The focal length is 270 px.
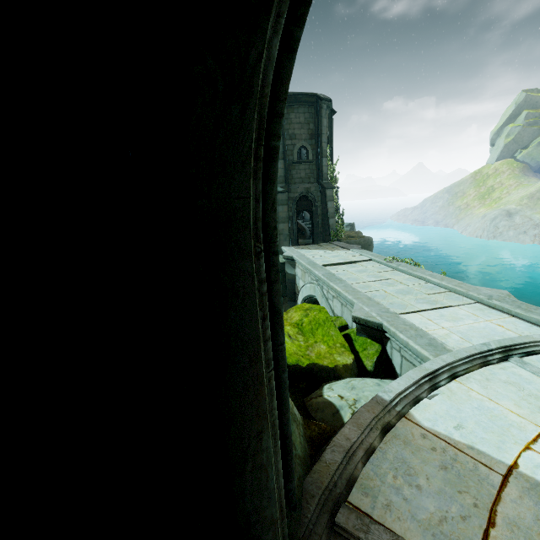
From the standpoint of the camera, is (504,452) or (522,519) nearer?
(522,519)

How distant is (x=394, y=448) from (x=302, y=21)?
15.4 ft

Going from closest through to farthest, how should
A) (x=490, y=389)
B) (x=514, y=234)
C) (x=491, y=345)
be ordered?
1. (x=490, y=389)
2. (x=491, y=345)
3. (x=514, y=234)

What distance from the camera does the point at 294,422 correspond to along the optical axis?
376 centimetres

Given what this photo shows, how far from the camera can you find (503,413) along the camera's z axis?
4.16m

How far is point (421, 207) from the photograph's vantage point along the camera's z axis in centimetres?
6788

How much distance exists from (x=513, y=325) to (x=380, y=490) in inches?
240

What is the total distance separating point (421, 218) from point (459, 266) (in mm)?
27550

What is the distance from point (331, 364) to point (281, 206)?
14.0 m

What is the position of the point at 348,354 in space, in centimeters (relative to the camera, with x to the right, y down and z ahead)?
(201, 218, 694)

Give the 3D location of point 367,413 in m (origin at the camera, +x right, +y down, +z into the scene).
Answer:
(1.49, 2.19, 4.13)

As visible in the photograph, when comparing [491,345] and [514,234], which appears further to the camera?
[514,234]

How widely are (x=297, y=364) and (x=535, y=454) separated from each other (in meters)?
3.93

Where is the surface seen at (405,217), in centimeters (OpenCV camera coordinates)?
(3533, -1376, 7044)

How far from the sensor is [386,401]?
170 inches

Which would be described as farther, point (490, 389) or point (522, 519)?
point (490, 389)

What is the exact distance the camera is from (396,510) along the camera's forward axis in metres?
3.01

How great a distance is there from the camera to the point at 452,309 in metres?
7.93

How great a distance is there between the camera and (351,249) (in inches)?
639

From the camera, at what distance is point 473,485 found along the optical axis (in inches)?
126

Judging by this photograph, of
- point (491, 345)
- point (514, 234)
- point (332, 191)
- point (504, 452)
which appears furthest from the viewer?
point (514, 234)

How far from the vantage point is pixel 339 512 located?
3.00 meters

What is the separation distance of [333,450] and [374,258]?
37.6 feet
